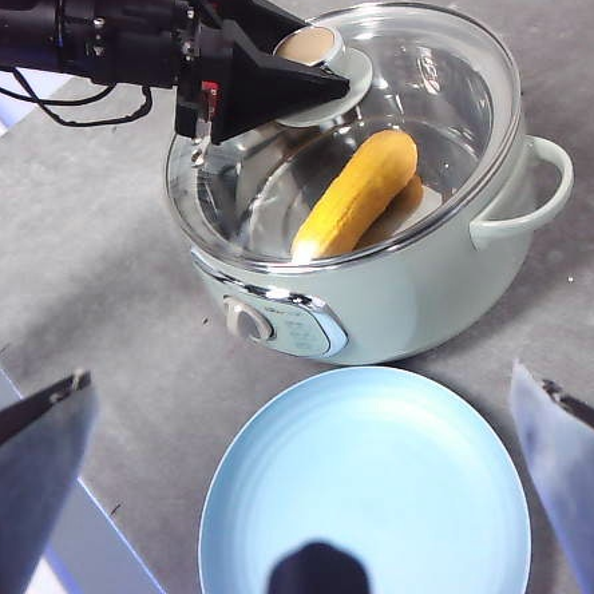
Query: Determine which is closer to the fingertips between the corn and the lid.
Result: The corn
Query: tool tip to the plate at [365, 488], in tool frame
No need to be exact.
Result: 4 centimeters to the right / 19 centimeters down / 19 centimeters forward
Query: Along the approach direction, how far is the steamer past the fingertips? No need to be exact.
Result: 21 centimeters
Query: Is the steamer left or right of the gripper, and by how much? No need to be exact.
Result: 6 centimeters to the right
